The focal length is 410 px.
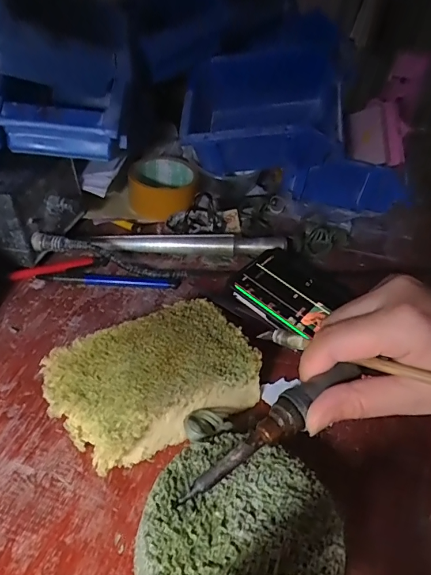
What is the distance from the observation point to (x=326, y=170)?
1.763 feet

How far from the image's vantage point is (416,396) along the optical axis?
0.220 meters

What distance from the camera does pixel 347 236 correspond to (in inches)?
19.50

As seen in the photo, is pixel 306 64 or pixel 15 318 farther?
pixel 306 64

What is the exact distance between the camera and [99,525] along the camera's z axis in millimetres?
244

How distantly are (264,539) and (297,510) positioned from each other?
2.4 centimetres

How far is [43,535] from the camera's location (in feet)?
0.779

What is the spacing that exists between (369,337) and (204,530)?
0.128 m

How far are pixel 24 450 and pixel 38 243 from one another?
0.202m

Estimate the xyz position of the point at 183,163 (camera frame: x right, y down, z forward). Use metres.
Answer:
(-0.042, -0.161, 0.537)

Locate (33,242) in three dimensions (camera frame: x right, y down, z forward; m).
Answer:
(-0.178, -0.044, 0.402)

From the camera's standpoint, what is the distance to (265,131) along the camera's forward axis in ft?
1.411

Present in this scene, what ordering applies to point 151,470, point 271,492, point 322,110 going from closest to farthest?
1. point 271,492
2. point 151,470
3. point 322,110

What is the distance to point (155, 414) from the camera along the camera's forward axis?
25.6 cm

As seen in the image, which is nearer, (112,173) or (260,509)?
(260,509)

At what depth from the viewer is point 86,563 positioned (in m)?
0.228

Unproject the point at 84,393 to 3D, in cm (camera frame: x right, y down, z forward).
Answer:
(-8.6, 7.0, 27.4)

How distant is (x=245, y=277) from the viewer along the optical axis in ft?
1.226

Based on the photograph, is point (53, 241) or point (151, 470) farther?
point (53, 241)

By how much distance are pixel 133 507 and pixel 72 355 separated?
0.109m

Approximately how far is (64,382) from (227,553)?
0.150 metres

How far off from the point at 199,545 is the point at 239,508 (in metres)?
0.027

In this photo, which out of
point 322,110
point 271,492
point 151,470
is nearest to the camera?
point 271,492
